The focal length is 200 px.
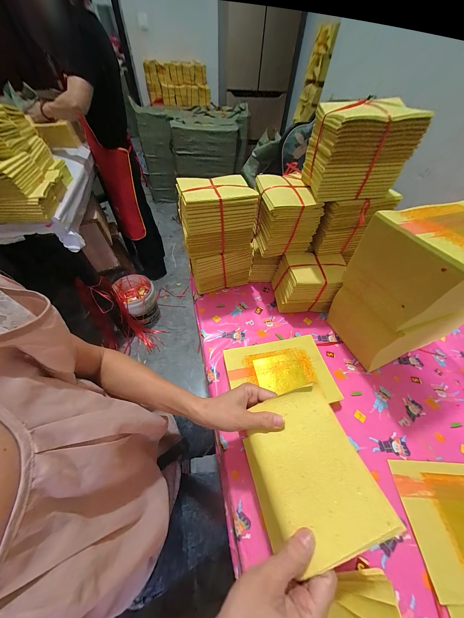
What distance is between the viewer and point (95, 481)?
20.4 cm

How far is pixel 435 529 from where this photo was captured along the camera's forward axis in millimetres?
334

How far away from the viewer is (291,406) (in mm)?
287

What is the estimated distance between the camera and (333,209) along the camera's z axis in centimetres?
43.6

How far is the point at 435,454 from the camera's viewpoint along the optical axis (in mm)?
399

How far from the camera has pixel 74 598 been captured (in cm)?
15.1

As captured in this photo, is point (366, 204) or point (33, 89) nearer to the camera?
point (366, 204)

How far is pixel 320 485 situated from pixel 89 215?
4.318 ft

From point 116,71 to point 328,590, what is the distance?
5.988 feet

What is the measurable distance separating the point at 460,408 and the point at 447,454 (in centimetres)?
11.8

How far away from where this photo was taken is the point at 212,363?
19.09 inches

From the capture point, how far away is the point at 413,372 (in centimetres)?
49.9

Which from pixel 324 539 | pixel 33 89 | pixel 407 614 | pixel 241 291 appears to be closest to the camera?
pixel 324 539

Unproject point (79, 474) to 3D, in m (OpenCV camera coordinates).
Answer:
(-0.142, 0.154, 0.188)

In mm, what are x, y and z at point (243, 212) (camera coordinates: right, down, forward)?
(26, -214, 450)

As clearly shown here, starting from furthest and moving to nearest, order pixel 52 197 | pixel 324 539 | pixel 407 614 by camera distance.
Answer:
pixel 52 197 → pixel 407 614 → pixel 324 539

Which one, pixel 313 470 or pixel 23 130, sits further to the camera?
pixel 23 130

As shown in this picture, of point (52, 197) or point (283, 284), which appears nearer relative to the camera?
point (283, 284)

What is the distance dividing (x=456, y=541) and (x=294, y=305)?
48.7 centimetres

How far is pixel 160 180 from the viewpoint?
218.9 centimetres

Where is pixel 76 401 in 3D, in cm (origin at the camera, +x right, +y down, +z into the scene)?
(-16.4, 9.8, 21.4)

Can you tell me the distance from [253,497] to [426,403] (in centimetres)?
42.9

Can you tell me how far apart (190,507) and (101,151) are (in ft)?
5.36
